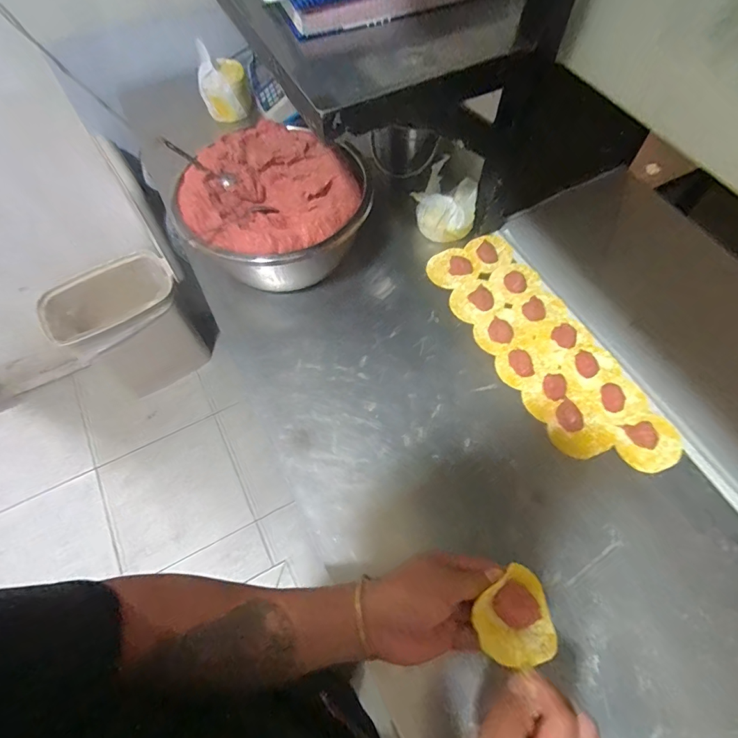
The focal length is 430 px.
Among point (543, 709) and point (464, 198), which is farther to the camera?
point (464, 198)

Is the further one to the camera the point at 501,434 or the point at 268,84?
the point at 268,84

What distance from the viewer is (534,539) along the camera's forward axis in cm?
52.3

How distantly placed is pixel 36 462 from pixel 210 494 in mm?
684

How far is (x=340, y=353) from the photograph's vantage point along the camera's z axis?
0.628 m

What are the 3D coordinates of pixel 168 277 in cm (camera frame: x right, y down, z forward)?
(-54.3, -24.7, 116.4)

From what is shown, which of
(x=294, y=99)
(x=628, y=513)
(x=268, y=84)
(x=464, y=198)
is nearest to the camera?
(x=294, y=99)

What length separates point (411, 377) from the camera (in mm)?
618

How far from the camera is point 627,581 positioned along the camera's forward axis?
0.498m

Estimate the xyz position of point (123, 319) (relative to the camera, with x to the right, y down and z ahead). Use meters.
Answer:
(-0.636, -0.129, 1.114)

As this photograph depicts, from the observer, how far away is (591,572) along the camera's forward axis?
1.654ft

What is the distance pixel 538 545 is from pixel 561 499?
0.219ft

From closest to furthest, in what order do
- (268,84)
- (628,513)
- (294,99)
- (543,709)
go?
(543,709)
(294,99)
(628,513)
(268,84)

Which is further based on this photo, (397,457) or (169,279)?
(169,279)

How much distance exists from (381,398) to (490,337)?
194 mm

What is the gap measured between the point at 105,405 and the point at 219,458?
47.0 centimetres

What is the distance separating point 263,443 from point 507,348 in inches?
14.78

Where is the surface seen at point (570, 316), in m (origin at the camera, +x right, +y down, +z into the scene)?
(0.308, -0.080, 0.655)

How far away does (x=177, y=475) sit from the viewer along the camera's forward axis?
1.332m

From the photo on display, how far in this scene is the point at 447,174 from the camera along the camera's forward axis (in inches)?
27.56

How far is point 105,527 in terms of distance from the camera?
1.286 meters

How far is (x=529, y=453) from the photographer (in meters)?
0.568

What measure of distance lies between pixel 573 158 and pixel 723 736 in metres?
0.796
